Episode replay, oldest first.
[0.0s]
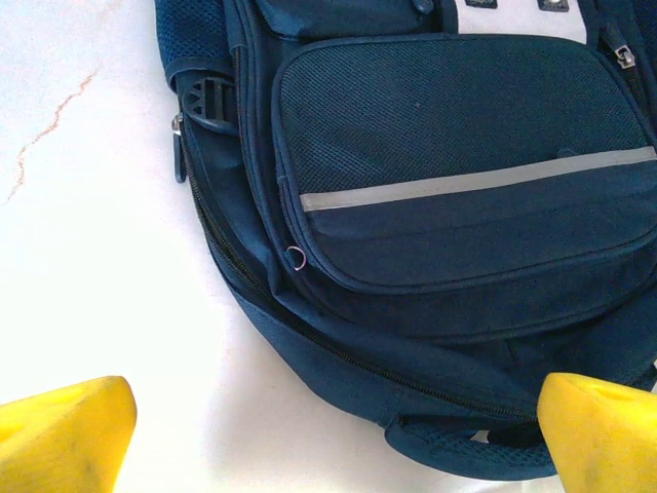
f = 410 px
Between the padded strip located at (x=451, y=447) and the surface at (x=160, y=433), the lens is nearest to the padded strip located at (x=451, y=447).
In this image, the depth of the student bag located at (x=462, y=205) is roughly 22.7 cm.
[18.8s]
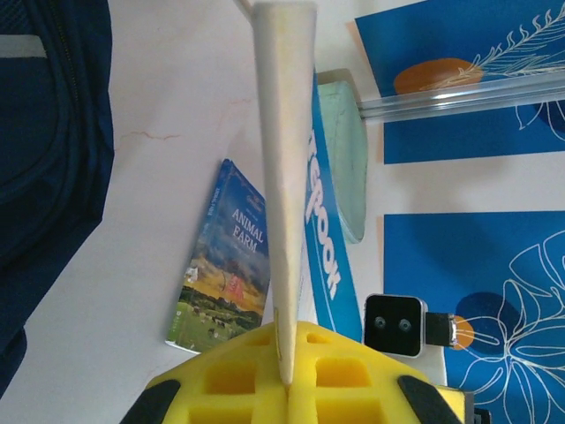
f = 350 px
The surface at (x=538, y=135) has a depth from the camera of 65.5 cm.
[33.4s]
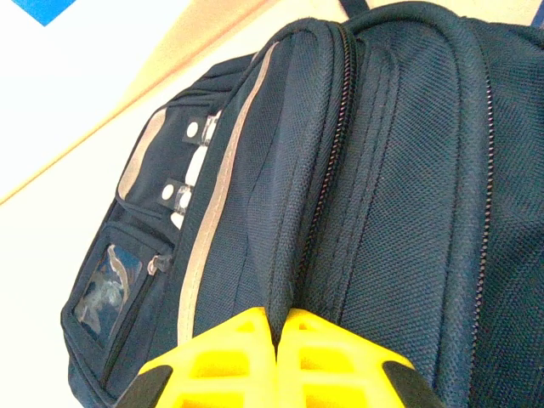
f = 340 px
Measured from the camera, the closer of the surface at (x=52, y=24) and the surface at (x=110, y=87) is the surface at (x=52, y=24).
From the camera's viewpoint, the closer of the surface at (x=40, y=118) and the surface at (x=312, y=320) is the surface at (x=312, y=320).
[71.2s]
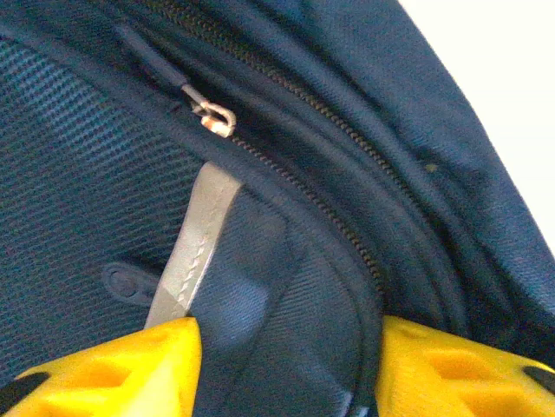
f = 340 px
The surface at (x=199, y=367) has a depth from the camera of 9.4 cm.
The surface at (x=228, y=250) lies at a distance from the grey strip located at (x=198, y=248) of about 0.8 cm.
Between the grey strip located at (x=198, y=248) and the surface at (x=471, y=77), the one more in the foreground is the grey strip located at (x=198, y=248).
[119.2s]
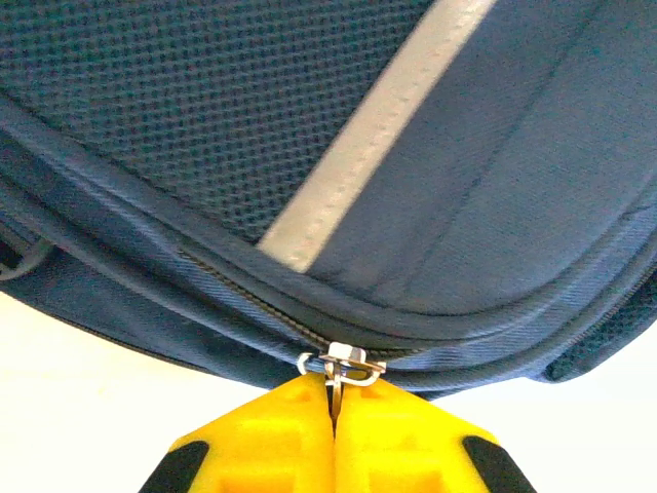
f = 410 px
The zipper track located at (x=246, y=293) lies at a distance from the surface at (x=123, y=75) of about 4.8 cm.
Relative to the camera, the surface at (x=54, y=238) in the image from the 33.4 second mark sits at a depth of 46.5 cm.
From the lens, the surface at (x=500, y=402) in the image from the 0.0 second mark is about 20.6 cm away.
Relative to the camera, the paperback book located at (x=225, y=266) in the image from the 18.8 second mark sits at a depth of 39.2 cm.
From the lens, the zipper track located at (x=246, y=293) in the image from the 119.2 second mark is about 8.4 cm away.
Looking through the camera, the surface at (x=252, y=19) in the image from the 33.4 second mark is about 45.5 cm away.
